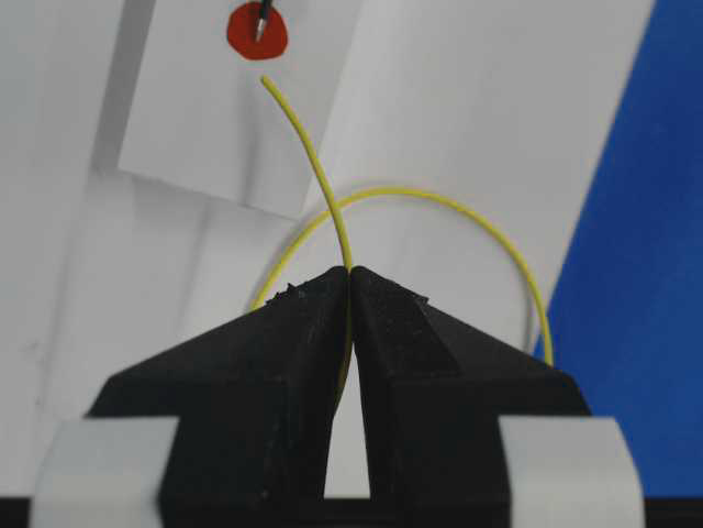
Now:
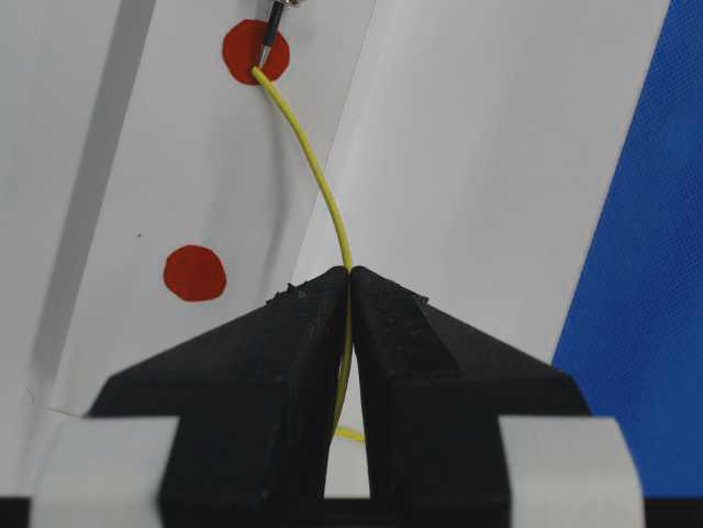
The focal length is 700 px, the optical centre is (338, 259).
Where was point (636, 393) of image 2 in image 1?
[680, 187]
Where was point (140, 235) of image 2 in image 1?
out of view
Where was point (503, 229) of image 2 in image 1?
[550, 16]
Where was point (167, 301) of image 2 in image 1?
[229, 60]
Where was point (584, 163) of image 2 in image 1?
out of view
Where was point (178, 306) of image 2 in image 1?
[240, 65]
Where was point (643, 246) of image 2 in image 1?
[687, 37]
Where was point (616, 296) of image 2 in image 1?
[661, 88]
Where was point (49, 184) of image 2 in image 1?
out of view
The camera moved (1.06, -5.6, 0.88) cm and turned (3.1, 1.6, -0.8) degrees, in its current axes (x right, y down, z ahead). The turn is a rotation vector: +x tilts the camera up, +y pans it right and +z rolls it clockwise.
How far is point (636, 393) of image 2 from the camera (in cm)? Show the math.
In image 1: (680, 187)
Lens distortion: small
Without the rotation = (680, 187) rotated by (-3.1, -1.6, 0.8) degrees = (656, 230)
Shift in y = 230 − 393 = -163 px
Pixels from centre = 230 − 259 = -29 px
Depth = (focal length × move down − pixels from centre × move ahead) / shift = (700 × (-5.6) − (-29) × 0.88) / (-163) = (-3920 − (-25.52)) / (-163) = -3894.48 / (-163) = 23.9 cm
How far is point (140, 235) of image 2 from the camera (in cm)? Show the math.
In image 1: out of view, so can't triangulate
Estimated depth ≈ 18.2 cm
